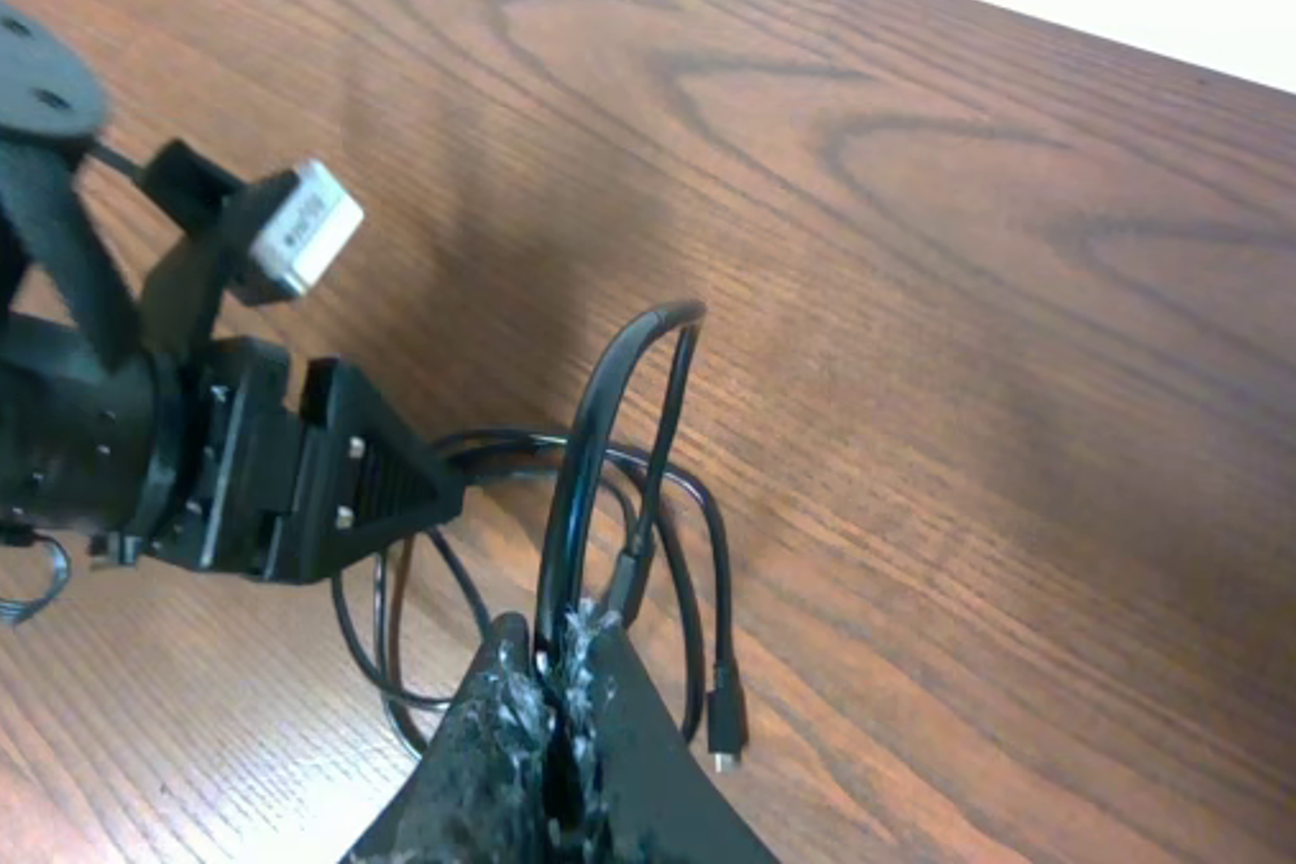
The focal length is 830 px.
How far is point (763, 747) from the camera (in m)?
0.291
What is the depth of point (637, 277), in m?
0.373
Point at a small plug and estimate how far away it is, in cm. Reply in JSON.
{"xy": [729, 709], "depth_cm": 29.6}
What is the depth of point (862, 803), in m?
0.278
